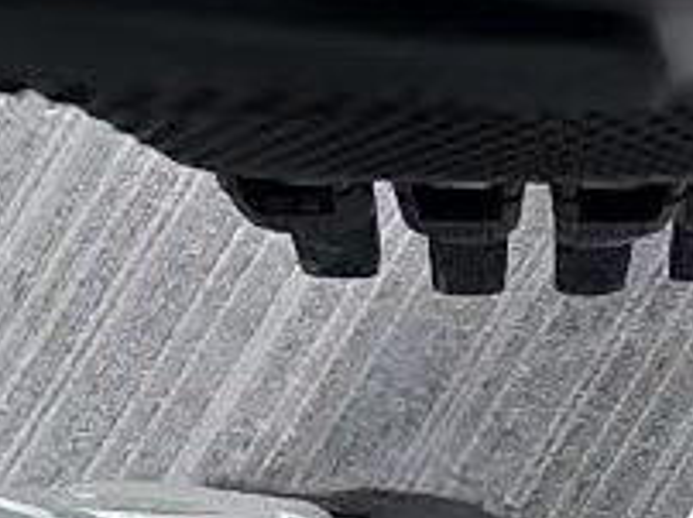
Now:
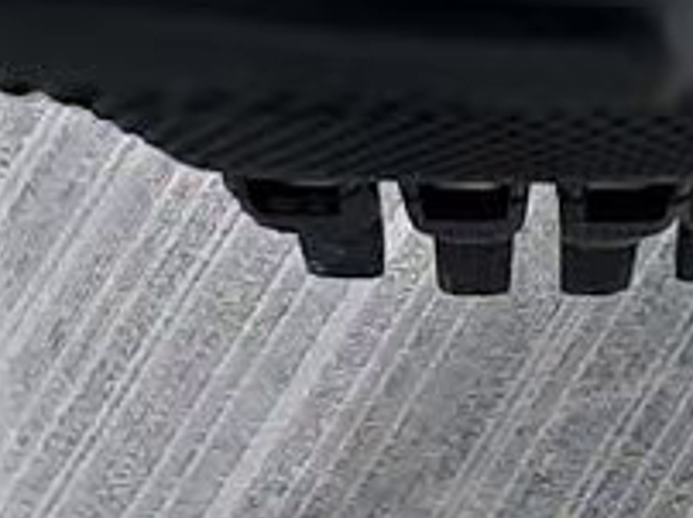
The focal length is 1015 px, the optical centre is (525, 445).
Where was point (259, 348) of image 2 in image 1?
[222, 300]
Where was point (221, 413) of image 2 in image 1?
[185, 366]
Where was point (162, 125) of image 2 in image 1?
on the gripper
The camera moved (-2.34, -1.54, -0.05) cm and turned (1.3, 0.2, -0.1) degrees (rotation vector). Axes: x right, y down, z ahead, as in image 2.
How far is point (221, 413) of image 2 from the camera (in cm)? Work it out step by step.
Same point in image 1: (185, 366)
Lens distortion: small
With the camera's turn undone = (185, 366) rotated by (-1.3, -0.2, 0.1) degrees = (182, 388)
Disparity in x = 182 - 221 = -39 px
Pixels from centre = 182 - 525 = -343 px
Depth = (focal length · move right - pixels from centre · move ahead) / disparity = (1015 · (-2.34) - (-343) · (-0.05)) / (-39) = (-2375.1 - 17.15) / (-39) = -2392.25 / (-39) = 61.3 cm
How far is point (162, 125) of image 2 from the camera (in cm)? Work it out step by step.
Same point in image 1: it moves with the camera, so can't triangulate
Estimated depth ≈ 7.5 cm
